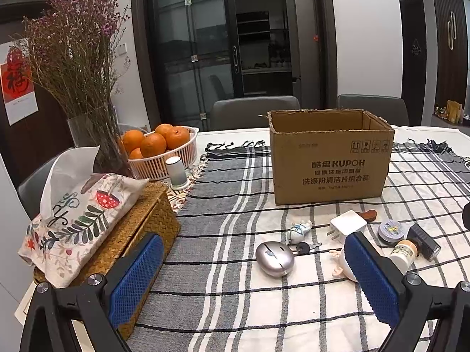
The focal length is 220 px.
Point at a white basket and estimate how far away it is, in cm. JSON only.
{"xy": [150, 167], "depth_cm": 52.6}
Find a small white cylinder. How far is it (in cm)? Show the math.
Position in the image: (180, 182)
Opposite edges: (171, 156), (182, 189)
Span in the image = √((182 - 171)² + (189 - 156)²) = 35 px
Physical span ≈ 8.2 cm
Depth = focal length × physical span / span in the image = 220 × 8.2 / 35 = 51.5 cm
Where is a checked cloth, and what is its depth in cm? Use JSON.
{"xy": [217, 325], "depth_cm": 22.2}
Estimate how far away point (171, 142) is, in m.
0.546
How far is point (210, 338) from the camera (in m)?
0.205
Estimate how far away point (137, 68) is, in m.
1.477
